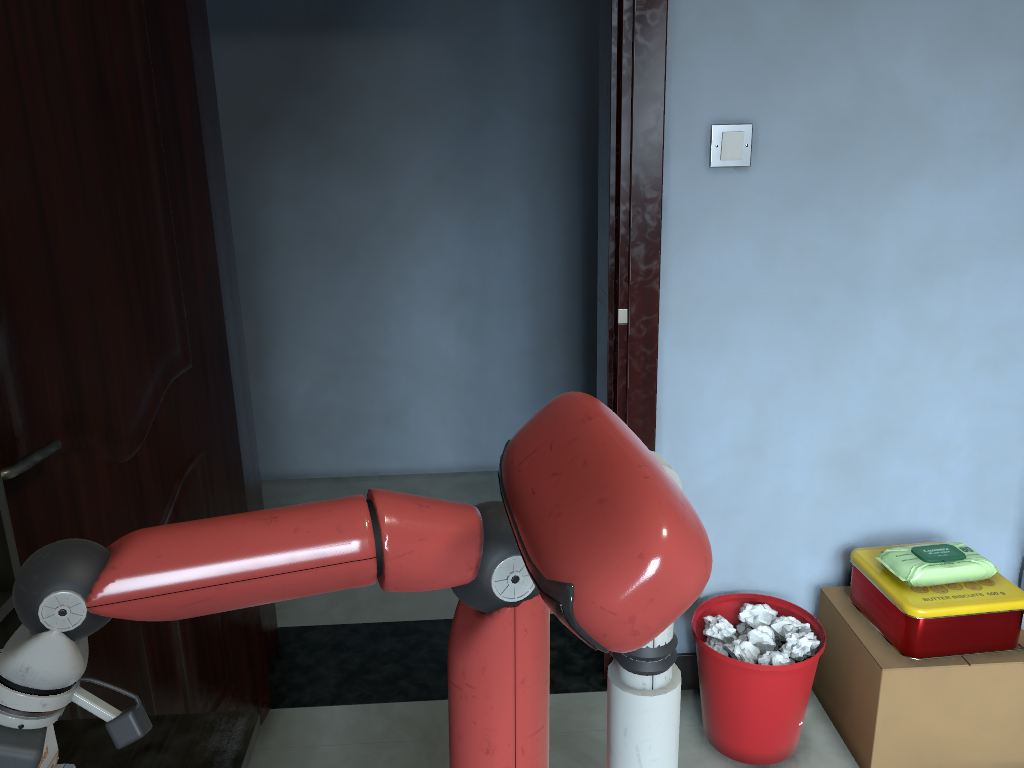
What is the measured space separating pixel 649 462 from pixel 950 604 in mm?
1541

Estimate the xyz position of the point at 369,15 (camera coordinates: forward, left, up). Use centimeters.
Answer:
(298.6, 48.8, 126.3)

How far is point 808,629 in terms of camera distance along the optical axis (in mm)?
1928

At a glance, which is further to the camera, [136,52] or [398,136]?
[398,136]

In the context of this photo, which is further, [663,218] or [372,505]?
[663,218]

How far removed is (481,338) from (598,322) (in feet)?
4.022

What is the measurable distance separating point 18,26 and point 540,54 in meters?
2.147

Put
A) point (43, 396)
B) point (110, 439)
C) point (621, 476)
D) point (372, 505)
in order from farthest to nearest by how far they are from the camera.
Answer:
1. point (110, 439)
2. point (43, 396)
3. point (372, 505)
4. point (621, 476)

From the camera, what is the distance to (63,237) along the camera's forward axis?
49.70 inches

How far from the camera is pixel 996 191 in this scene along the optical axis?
1837mm

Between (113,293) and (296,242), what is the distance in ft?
6.056

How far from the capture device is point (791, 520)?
203.7cm

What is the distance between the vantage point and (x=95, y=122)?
52.81 inches

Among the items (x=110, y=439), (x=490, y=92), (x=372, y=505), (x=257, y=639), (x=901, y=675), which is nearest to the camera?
(x=372, y=505)

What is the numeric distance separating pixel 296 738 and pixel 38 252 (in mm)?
1291

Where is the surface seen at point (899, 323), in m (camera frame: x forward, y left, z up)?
(1.910, -0.850, 0.133)

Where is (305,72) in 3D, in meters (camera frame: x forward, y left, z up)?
(3.028, 0.718, 1.082)

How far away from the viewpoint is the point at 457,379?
3.382 metres

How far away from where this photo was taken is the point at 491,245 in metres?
3.238

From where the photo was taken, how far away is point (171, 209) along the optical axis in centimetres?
159.2

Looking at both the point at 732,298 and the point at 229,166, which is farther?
the point at 229,166

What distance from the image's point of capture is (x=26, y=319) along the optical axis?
1181mm

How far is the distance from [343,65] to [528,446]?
9.002 feet
